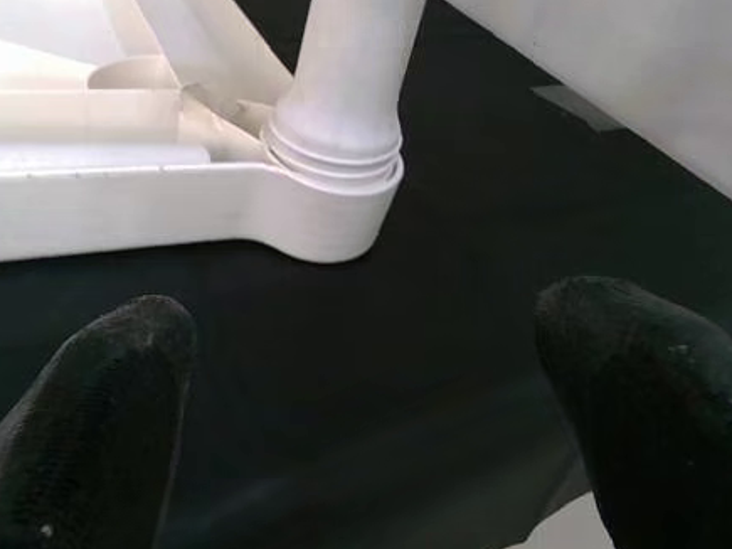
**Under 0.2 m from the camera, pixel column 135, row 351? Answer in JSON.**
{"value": true}

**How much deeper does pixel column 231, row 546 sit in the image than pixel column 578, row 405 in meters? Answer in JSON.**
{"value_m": 0.125}

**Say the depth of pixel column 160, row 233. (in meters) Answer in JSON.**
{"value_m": 0.268}

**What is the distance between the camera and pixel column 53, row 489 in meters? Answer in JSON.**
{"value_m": 0.061}

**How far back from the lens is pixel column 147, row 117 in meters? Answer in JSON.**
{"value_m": 0.246}

